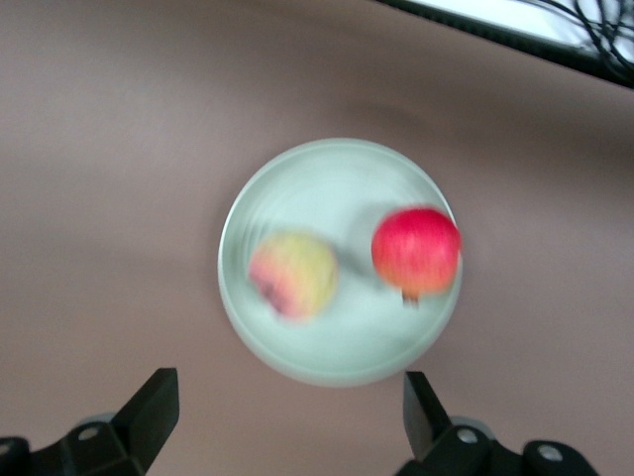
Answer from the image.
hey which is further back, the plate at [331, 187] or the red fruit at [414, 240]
The plate.
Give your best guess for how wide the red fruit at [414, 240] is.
0.078 m.
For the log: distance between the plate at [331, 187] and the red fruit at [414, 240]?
0.103 m.
